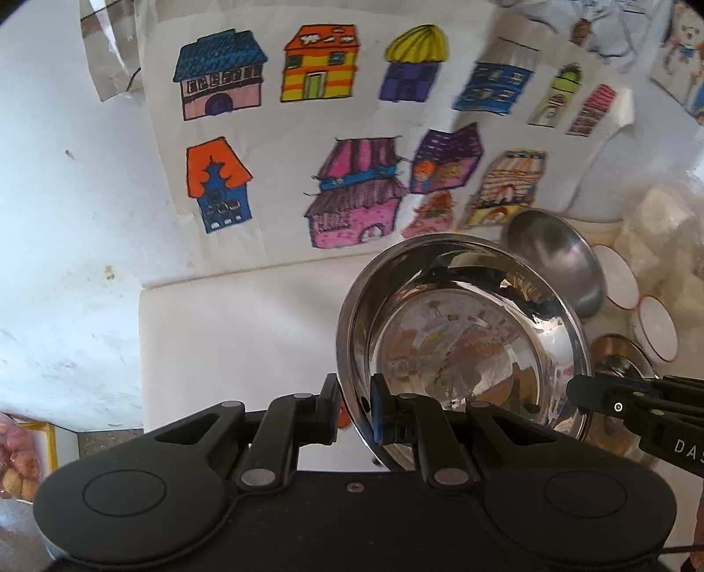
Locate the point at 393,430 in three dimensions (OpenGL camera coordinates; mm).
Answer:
(12, -41, -100)

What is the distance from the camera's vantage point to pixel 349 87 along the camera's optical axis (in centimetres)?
15.8

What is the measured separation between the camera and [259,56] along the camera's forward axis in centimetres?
12.7

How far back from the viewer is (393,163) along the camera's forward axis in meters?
0.219

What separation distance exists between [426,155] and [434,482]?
0.217 meters

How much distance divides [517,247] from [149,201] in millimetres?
303

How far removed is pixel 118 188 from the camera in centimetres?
16.5

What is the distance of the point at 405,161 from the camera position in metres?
0.220

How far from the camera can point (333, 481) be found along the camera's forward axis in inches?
2.39

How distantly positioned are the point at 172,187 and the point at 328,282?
0.493 feet

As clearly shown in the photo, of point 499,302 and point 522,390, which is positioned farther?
point 499,302

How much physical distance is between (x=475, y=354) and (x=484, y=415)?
0.103 meters

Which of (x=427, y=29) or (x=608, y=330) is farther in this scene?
(x=608, y=330)

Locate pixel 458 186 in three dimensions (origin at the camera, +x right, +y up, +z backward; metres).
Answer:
(0.086, 0.099, -0.253)

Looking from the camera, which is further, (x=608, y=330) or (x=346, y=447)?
(x=608, y=330)

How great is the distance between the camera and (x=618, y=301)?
0.945 ft

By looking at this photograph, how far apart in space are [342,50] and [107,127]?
0.457 feet

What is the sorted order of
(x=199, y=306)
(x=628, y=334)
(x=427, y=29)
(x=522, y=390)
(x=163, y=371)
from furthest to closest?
(x=628, y=334) → (x=199, y=306) → (x=163, y=371) → (x=522, y=390) → (x=427, y=29)

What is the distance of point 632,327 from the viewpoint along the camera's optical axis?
28.7 centimetres

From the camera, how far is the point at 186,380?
225mm

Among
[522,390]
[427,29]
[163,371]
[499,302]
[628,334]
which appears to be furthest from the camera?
[628,334]

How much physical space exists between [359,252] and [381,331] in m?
0.135

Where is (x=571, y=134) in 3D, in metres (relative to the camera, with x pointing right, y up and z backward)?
(0.193, 0.152, -0.216)
